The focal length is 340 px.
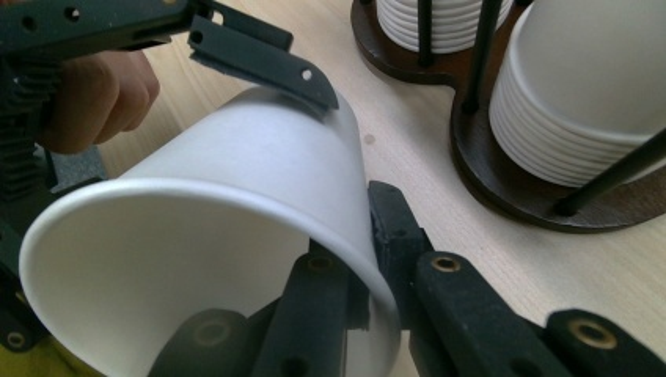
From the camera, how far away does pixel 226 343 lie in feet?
0.166

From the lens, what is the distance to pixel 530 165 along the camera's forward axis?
14.9 cm

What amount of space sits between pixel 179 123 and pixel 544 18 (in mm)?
208

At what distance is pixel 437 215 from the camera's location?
6.63 inches

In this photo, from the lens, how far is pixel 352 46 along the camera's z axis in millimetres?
217

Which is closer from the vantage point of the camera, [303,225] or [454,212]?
[303,225]

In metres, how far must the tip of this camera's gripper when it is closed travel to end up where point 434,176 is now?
0.078

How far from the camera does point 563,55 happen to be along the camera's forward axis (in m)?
0.104

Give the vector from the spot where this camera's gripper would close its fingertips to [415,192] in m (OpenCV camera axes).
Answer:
(0.034, -0.004, 0.063)

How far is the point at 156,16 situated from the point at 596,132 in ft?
0.461

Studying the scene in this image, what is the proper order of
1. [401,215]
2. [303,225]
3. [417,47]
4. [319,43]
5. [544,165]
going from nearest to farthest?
[303,225] < [401,215] < [544,165] < [417,47] < [319,43]

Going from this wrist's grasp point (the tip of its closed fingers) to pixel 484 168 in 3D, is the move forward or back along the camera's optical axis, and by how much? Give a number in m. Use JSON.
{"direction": "forward", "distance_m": 0.048}

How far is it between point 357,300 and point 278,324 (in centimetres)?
2.5

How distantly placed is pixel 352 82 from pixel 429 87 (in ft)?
0.149

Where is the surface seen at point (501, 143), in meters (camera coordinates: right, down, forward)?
(0.079, -0.021, 0.159)

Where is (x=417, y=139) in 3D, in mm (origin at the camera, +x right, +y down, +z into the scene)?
(46, -27, 185)

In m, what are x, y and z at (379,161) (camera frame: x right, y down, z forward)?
(0.025, -0.015, 0.186)

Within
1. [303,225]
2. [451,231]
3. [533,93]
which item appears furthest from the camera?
[451,231]

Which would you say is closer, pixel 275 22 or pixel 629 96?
pixel 629 96

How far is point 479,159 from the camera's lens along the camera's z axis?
0.163 meters

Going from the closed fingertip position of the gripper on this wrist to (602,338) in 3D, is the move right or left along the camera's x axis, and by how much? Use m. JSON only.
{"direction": "right", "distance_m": 0.032}

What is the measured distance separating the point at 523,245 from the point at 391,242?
4.27 inches

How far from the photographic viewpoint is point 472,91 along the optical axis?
0.159 metres

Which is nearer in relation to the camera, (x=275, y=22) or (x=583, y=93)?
(x=583, y=93)

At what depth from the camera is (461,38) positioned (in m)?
0.178

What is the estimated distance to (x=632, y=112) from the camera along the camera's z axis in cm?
10.1

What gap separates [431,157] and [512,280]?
0.070 meters
